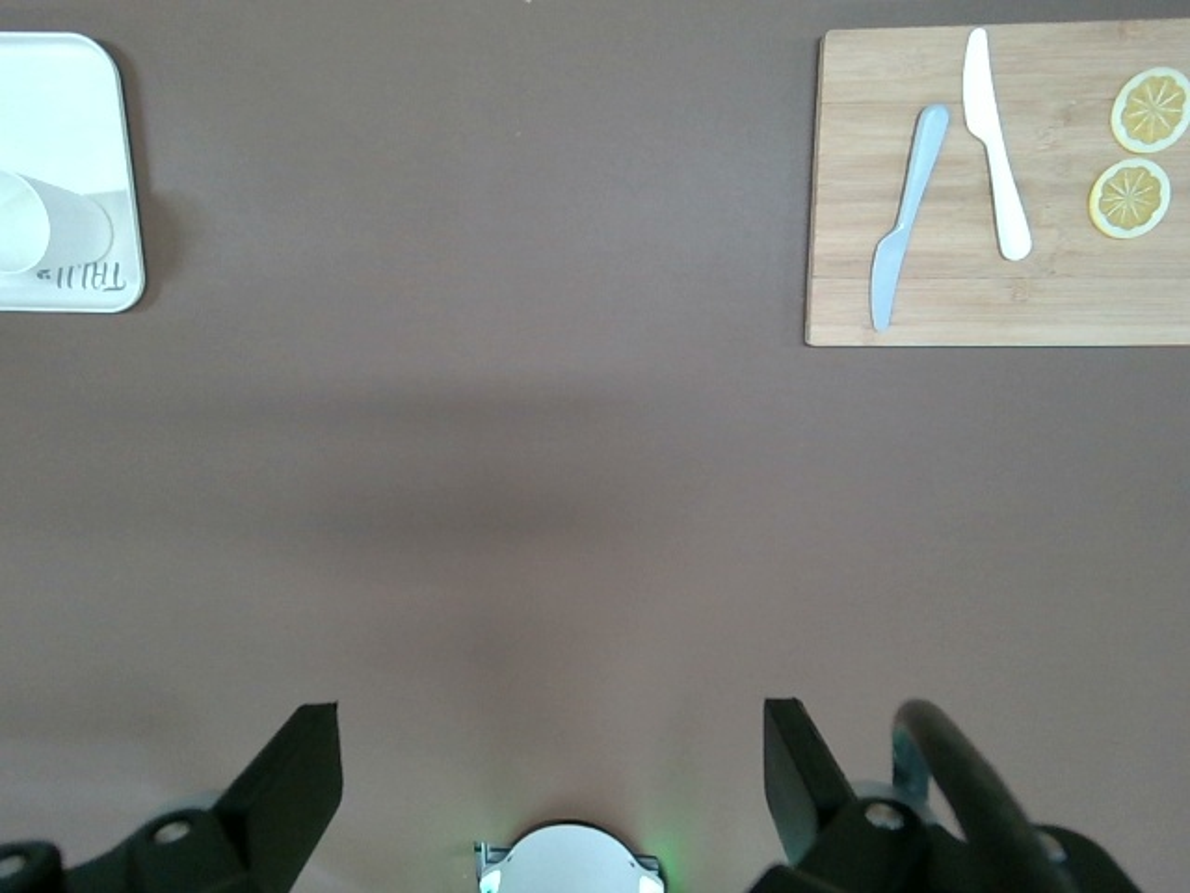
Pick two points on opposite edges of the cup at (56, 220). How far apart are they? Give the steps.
True size ≈ 6.2 cm
Edges: (56, 186), (56, 266)
Size in the image = 266 - 186 = 80 px
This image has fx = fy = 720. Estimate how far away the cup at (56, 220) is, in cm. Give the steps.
Depth = focal length × true size / size in the image = 720 × 6.2 / 80 = 55.8 cm
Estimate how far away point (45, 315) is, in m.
0.64
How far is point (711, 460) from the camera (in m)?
0.63
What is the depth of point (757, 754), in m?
0.69
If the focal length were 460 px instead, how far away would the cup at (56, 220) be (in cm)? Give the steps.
Depth = focal length × true size / size in the image = 460 × 6.2 / 80 = 35.6 cm
